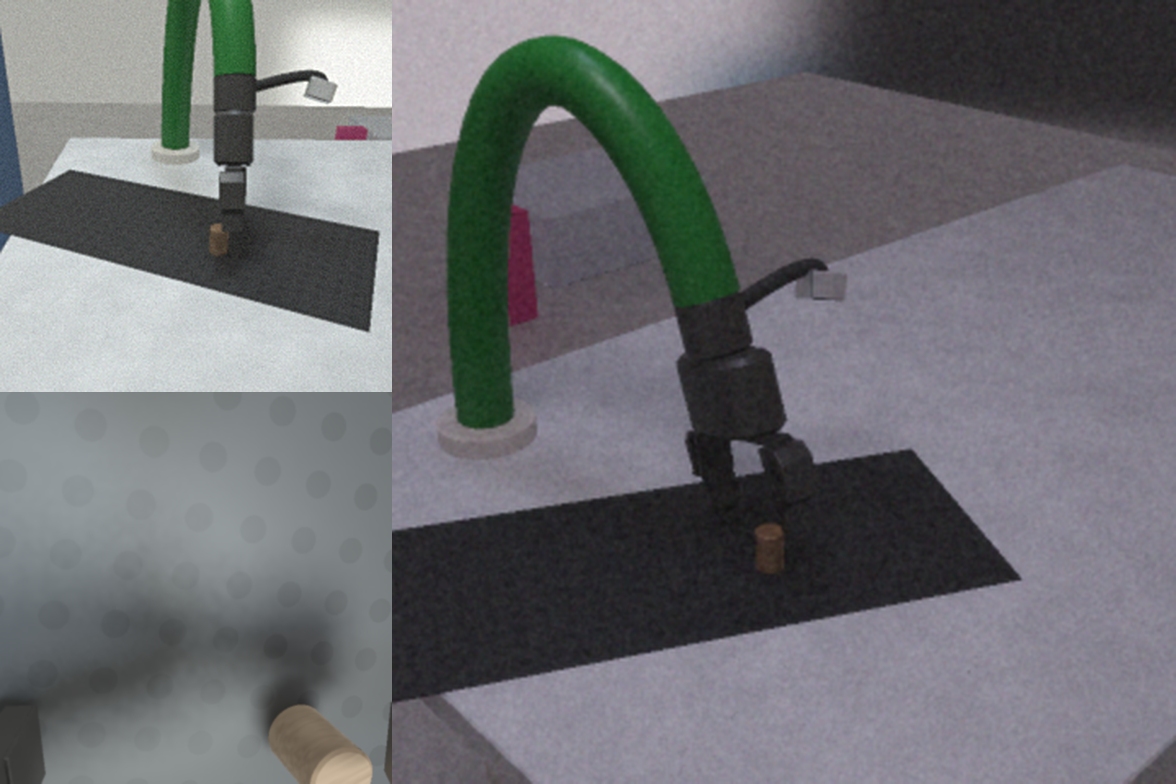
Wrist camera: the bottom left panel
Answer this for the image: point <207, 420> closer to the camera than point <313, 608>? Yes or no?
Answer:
Yes.
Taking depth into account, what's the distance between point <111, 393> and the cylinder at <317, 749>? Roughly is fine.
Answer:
123 mm.
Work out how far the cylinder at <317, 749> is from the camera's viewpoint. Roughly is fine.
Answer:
176 mm.
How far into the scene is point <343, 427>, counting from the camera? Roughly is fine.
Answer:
183 mm.
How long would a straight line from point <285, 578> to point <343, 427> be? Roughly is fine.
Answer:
52 mm.
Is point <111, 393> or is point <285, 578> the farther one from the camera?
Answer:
Point <285, 578>.
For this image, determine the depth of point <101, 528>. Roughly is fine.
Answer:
167 mm.
